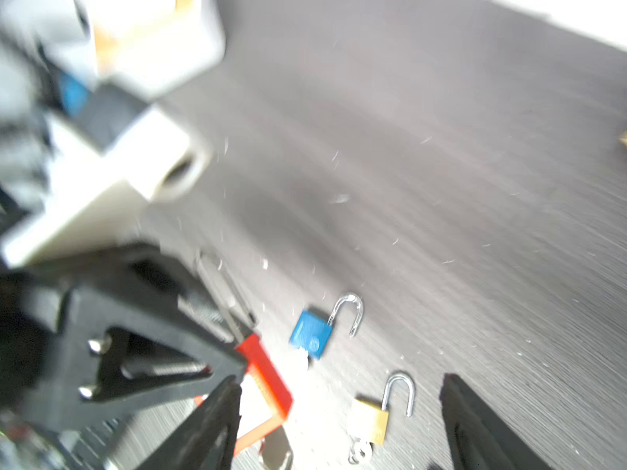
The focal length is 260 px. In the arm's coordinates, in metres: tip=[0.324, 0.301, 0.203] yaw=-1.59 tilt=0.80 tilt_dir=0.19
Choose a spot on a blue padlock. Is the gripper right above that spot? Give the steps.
Blue padlock: pixel (311, 333)
Going straight down, the gripper lands at: (377, 349)
Offset right in the image ~ -0.067 m
Offset up in the image ~ 0.014 m
Image right, in the arm's axes = (cos(yaw), sin(yaw)) = (cos(-1.59), sin(-1.59)) = (-0.019, -1.000)
Image up, in the arm's axes = (-sin(yaw), cos(yaw)) = (1.000, -0.019)
Move = offset right * image right + offset up * image up = -0.067 * (-0.019, -1.000) + 0.014 * (1.000, -0.019) = (0.015, 0.067) m
Goal = tip + move = (0.324, 0.301) + (0.015, 0.067) = (0.339, 0.368) m
Distance to move = sqrt(0.015**2 + 0.067**2) = 0.069 m
Lined up (within 0.02 m)? 0.069 >= 0.02, so no
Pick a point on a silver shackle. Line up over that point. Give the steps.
Silver shackle: pixel (350, 297)
Going straight down, the gripper lands at: (377, 349)
Offset right in the image ~ -0.028 m
Offset up in the image ~ 0.048 m
Image right, in the arm's axes = (cos(yaw), sin(yaw)) = (cos(-1.59), sin(-1.59)) = (-0.019, -1.000)
Image up, in the arm's axes = (-sin(yaw), cos(yaw)) = (1.000, -0.019)
Move = offset right * image right + offset up * image up = -0.028 * (-0.019, -1.000) + 0.048 * (1.000, -0.019) = (0.049, 0.027) m
Goal = tip + move = (0.324, 0.301) + (0.049, 0.027) = (0.373, 0.328) m
Distance to move = sqrt(0.049**2 + 0.027**2) = 0.056 m
Lined up already (within 0.02 m)? 0.056 >= 0.02, so no
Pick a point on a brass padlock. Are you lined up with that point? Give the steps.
Brass padlock: pixel (368, 418)
Going straight down, the gripper lands at: (377, 349)
Offset right in the image ~ -0.010 m
Offset up in the image ~ -0.057 m
Image right, in the arm's axes = (cos(yaw), sin(yaw)) = (cos(-1.59), sin(-1.59)) = (-0.019, -1.000)
Image up, in the arm's axes = (-sin(yaw), cos(yaw)) = (1.000, -0.019)
Move = offset right * image right + offset up * image up = -0.010 * (-0.019, -1.000) + (-0.057) * (1.000, -0.019) = (-0.057, 0.011) m
Goal = tip + move = (0.324, 0.301) + (-0.057, 0.011) = (0.267, 0.312) m
Distance to move = sqrt((-0.057)**2 + 0.011**2) = 0.058 m
Lined up (within 0.02 m)? 0.058 >= 0.02, so no
